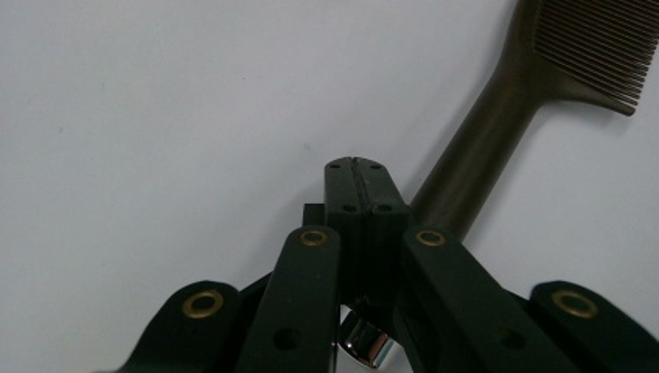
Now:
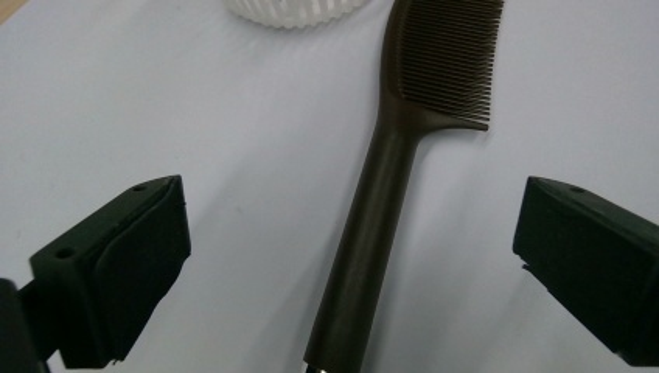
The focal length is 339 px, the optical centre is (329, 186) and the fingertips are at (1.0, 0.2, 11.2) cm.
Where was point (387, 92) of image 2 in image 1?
[516, 42]
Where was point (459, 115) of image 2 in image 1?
[601, 90]
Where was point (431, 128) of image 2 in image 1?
[560, 95]
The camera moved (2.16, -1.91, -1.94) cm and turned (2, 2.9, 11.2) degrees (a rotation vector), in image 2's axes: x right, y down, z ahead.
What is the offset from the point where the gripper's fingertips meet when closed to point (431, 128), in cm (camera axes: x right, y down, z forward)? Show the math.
Same point in image 1: (560, 95)
Lens distortion: small
Corrected for the turn = (560, 95) rotated by (-2, -2.9, -11.2) degrees = (514, 71)
Parallax in x = 514 − 431 = 83 px
Pixels from centre = 514 − 329 = 185 px
Depth = (focal length × move right − pixels from centre × move ahead) ÷ parallax = (339 × 2.16 − 185 × (-1.94)) ÷ 83 = (732.24 − (-358.9)) ÷ 83 = 1091.14 ÷ 83 = 13.1 cm
Right of the camera = (x − centre x) × depth ÷ focal length = (431 − 329) × 13.1 ÷ 339 = 3.9 cm
Down from the camera = (y − centre y) × depth ÷ focal length = (128 − 186) × 13.1 ÷ 339 = -2.2 cm
Offset = (right, down, depth) − fingertips = (3.9, -2.2, 13.1) − (1.0, 0.2, 11.2) = (2.9, -2.4, 1.9) cm
Between the fingers? no
